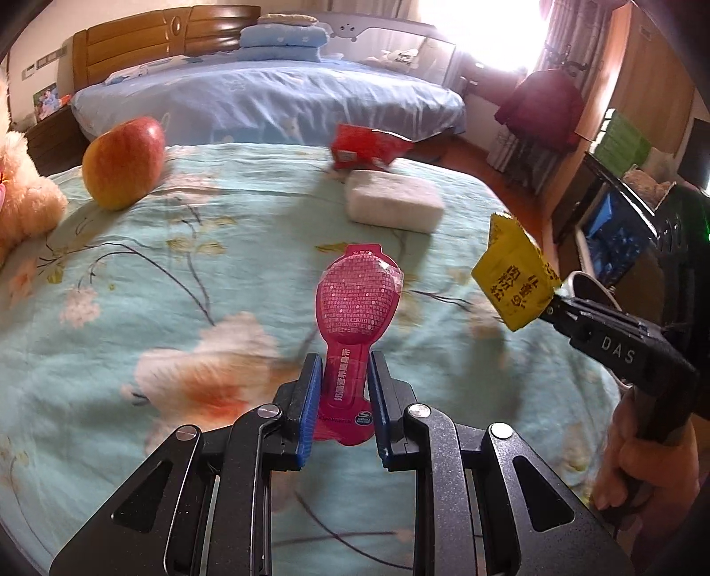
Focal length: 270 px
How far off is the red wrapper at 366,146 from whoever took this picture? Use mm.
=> 234mm
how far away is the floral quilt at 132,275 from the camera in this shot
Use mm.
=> 148mm
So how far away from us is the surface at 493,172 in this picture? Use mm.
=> 1862mm
